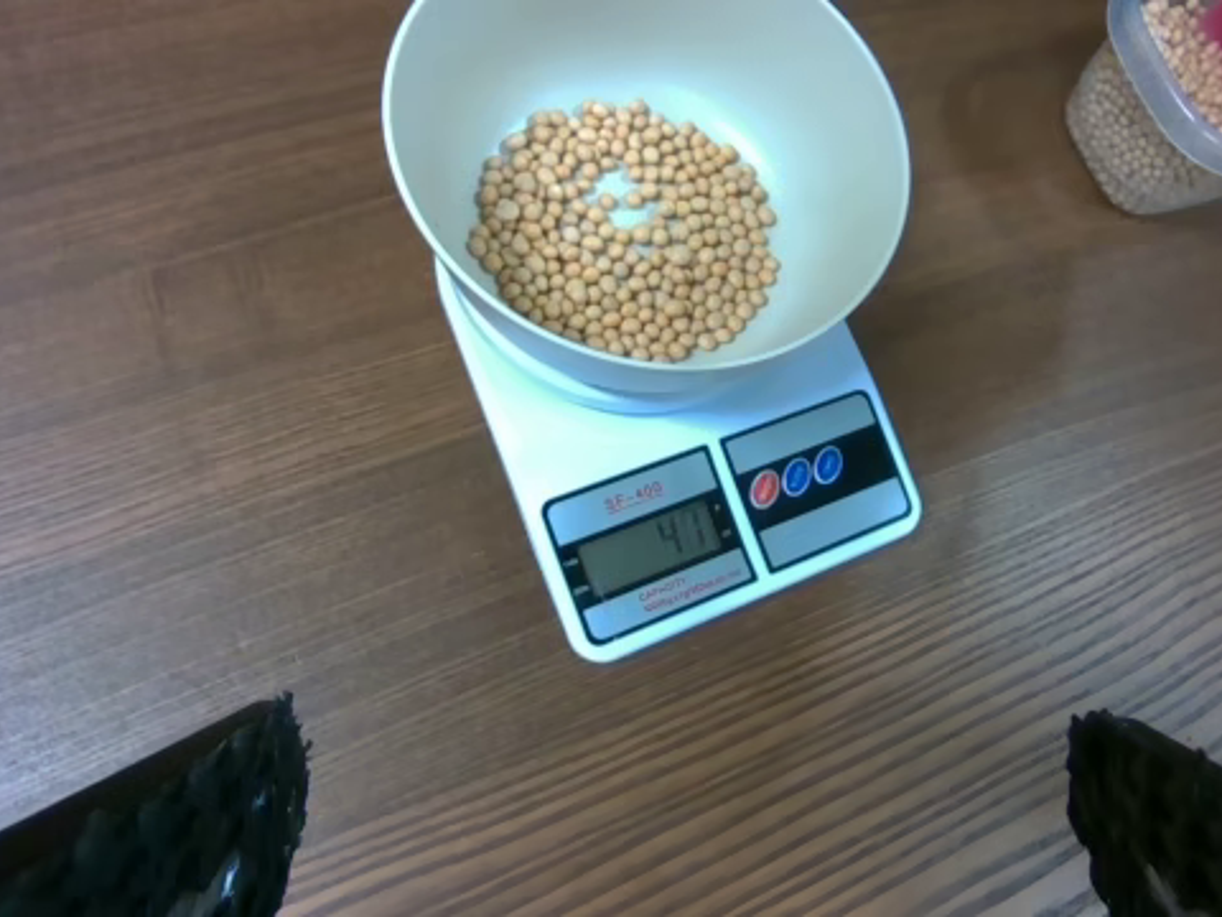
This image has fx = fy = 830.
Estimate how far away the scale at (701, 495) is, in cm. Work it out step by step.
Actual size ≈ 14.9 cm
Opposite edges: (505, 467), (851, 338)
Size in the image = sqrt((851 - 505)^2 + (467 - 338)^2) = 369 px
Distance = focal length * actual size / size in the image = 830 * 14.9 / 369 = 33.5 cm
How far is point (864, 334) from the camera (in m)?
0.373
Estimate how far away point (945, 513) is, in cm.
35.7
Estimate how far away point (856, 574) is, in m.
0.341
